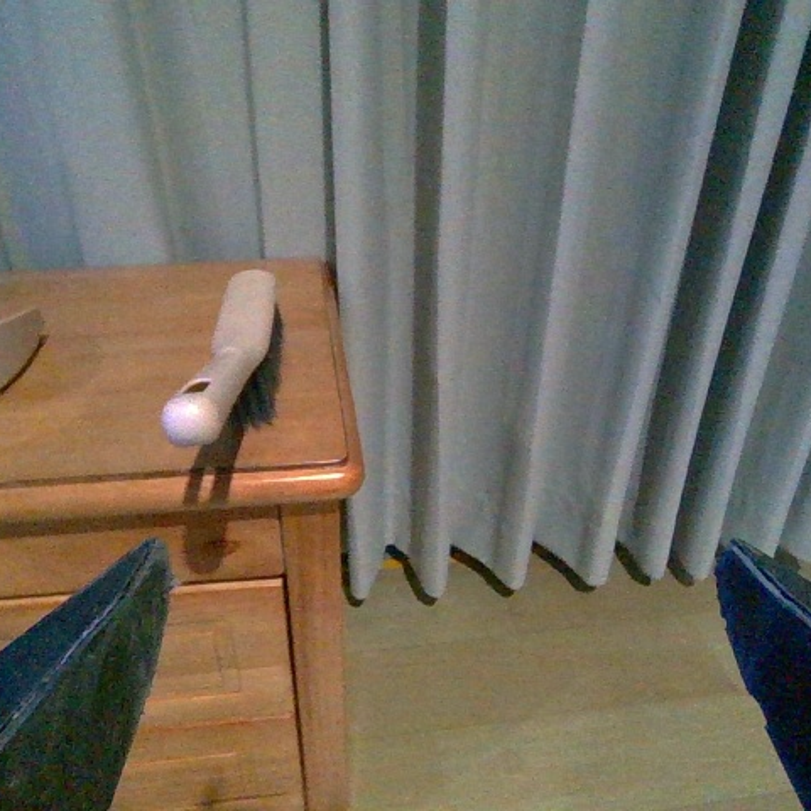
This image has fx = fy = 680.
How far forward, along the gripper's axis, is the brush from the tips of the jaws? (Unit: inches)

9.3

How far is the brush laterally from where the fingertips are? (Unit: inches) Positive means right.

-3.4

